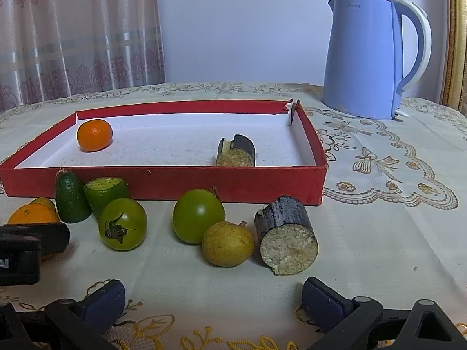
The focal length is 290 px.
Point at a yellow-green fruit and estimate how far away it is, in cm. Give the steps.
Location: (228, 243)
Edge pixels: (201, 244), (254, 244)
Size in pixels = 254 − 201 = 53 px
Physical size ≈ 3.2 cm
Distance = focal length × physical size ÷ size in pixels = 290 × 3.2 ÷ 53 = 17.5 cm
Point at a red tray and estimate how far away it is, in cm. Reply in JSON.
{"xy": [154, 184], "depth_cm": 22.8}
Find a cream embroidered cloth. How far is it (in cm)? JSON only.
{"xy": [393, 204], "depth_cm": 22.7}
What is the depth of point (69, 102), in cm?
61.0
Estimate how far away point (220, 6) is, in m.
1.02
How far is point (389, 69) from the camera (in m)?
0.39
